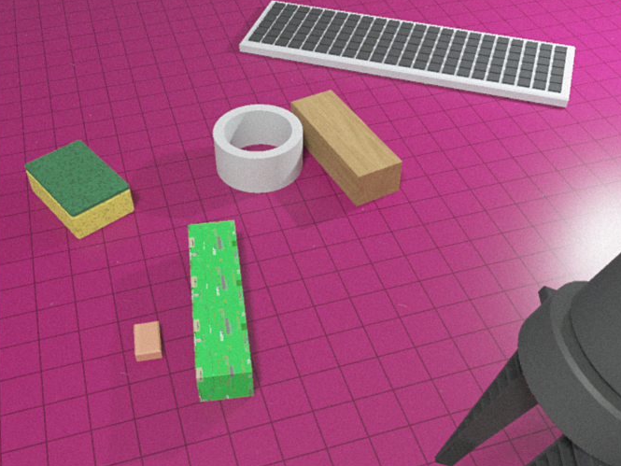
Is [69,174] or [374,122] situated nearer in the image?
[69,174]

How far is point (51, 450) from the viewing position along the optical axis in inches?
23.16

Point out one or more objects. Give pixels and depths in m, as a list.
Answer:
- box (218, 313): 0.645 m
- block (148, 341): 0.652 m

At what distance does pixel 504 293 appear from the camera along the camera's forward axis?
0.713 m

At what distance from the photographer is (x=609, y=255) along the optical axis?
75.1cm

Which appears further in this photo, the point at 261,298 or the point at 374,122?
the point at 374,122

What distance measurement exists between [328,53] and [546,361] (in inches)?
30.18

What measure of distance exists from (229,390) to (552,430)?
0.876ft

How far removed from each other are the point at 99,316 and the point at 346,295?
0.234 metres

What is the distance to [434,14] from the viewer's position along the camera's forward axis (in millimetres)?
1098

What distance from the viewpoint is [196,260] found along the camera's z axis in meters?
0.690

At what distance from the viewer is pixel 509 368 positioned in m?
0.357

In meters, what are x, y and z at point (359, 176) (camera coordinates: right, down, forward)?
(0.051, -0.059, 0.771)

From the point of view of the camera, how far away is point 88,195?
75.2cm

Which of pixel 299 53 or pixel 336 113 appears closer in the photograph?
pixel 336 113

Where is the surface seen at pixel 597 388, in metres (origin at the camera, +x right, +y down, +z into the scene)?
(0.104, 0.056, 0.272)

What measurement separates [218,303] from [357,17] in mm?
568

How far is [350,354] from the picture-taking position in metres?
0.660
